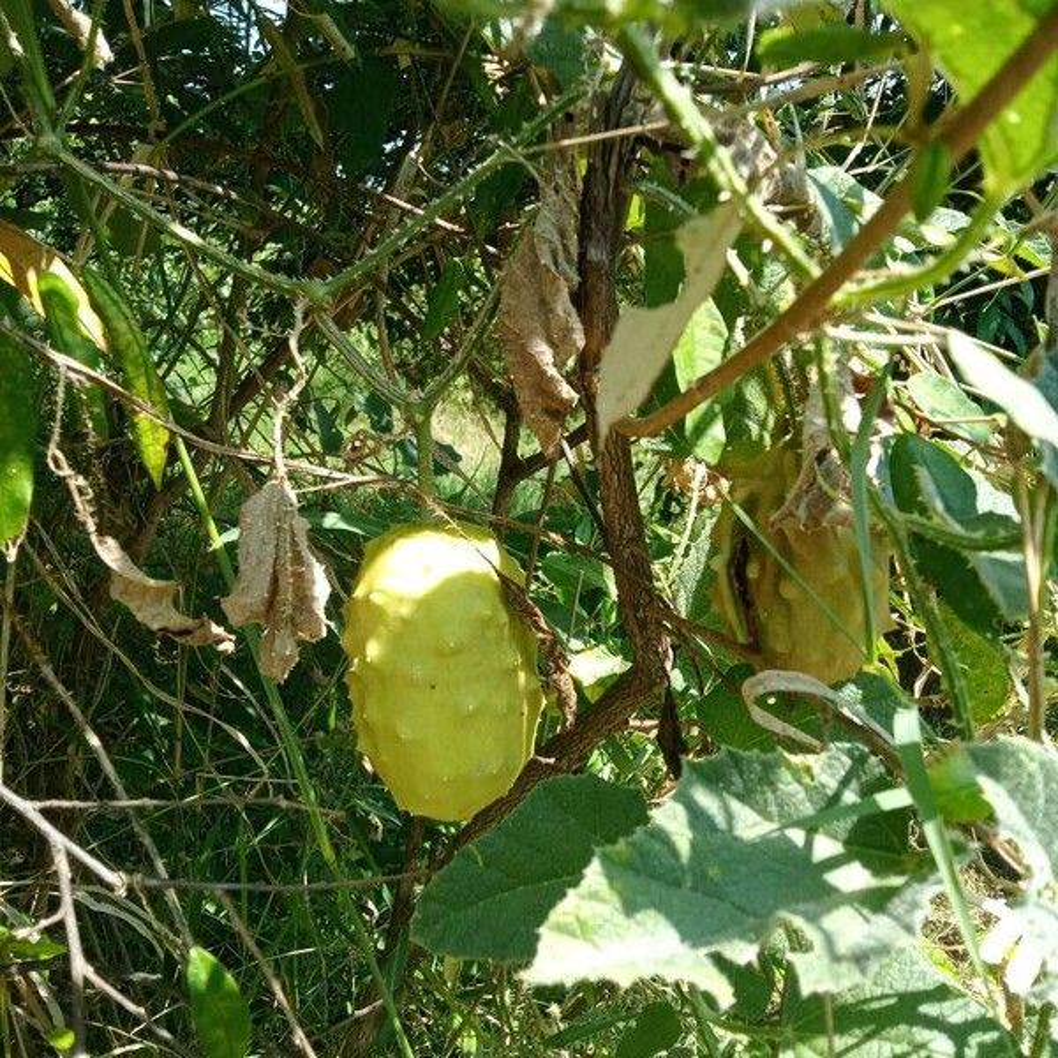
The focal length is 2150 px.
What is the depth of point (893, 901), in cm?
59.6
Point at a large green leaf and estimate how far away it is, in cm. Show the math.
Location: (743, 880)
Endpoints: (542, 933), (905, 838)
Apparent size = sqrt((905 - 542)^2 + (933 - 838)^2) = 375 px
Physical size ≈ 10.3 cm
Distance = focal length * physical size / apparent size = 2150 * 10.3 / 375 = 59.1 cm
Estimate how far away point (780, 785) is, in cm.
62.6
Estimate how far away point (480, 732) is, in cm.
77.4
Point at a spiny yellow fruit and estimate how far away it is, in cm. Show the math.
Location: (441, 667)
Endpoints: (424, 526), (459, 819)
Apparent size = sqrt((459 - 424)^2 + (819 - 526)^2) = 295 px
Physical size ≈ 10.6 cm
Distance = focal length * physical size / apparent size = 2150 * 10.6 / 295 = 77.3 cm
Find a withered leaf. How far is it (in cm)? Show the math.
Location: (545, 311)
Endpoints: (545, 452), (559, 163)
Apparent size = sqrt((559 - 545)^2 + (452 - 163)^2) = 289 px
Physical size ≈ 10.1 cm
Distance = focal length * physical size / apparent size = 2150 * 10.1 / 289 = 75.1 cm
